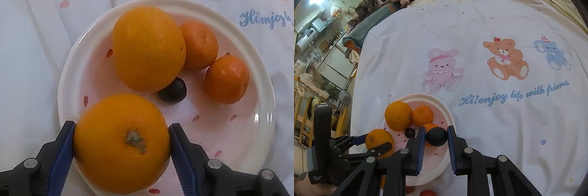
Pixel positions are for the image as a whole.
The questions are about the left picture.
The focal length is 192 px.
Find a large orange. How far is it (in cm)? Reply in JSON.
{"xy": [121, 142], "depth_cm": 9.0}
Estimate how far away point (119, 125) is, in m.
0.09
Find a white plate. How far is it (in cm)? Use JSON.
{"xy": [258, 142], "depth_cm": 13.9}
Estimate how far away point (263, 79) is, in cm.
15.6
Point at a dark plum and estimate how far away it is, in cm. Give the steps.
Location: (174, 91)
Endpoints: (163, 101), (185, 84)
Span in pixels = sqrt((185 - 163)^2 + (101 - 84)^2) = 28 px
True span: about 2.4 cm
Distance = focal length * true span / span in pixels = 192 * 2.4 / 28 = 16.5 cm
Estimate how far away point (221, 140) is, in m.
0.16
